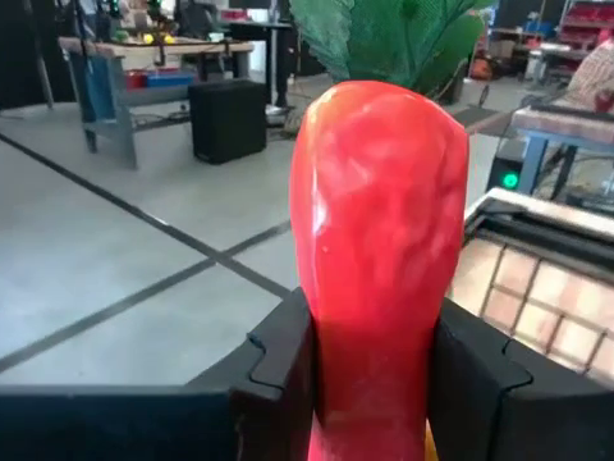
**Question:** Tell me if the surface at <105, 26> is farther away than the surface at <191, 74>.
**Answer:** No.

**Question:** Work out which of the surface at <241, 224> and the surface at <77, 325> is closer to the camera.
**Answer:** The surface at <77, 325>.

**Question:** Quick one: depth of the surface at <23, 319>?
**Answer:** 1.59 meters.

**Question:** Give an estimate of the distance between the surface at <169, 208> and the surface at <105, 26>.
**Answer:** 1.44 meters.

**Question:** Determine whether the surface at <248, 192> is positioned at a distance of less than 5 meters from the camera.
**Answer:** Yes.

